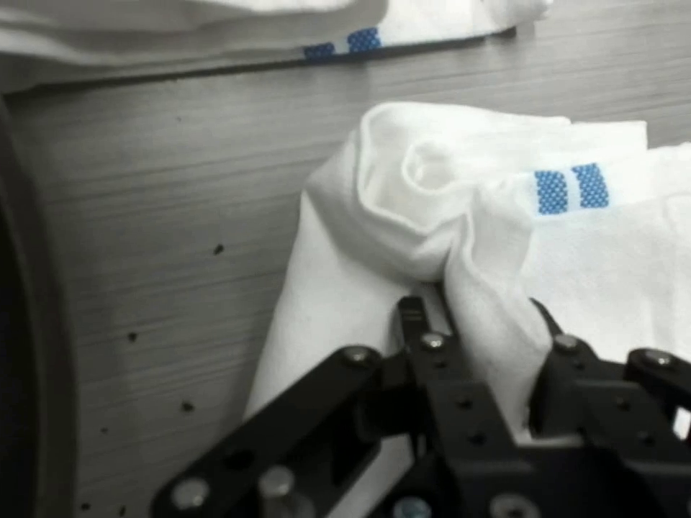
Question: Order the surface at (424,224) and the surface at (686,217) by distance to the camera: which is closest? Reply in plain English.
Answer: Pretty sure it's the surface at (424,224).

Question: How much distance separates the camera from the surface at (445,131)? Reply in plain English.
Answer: 16 centimeters or so.

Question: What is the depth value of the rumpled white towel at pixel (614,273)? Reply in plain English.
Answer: The camera is 17 centimeters from the rumpled white towel at pixel (614,273).

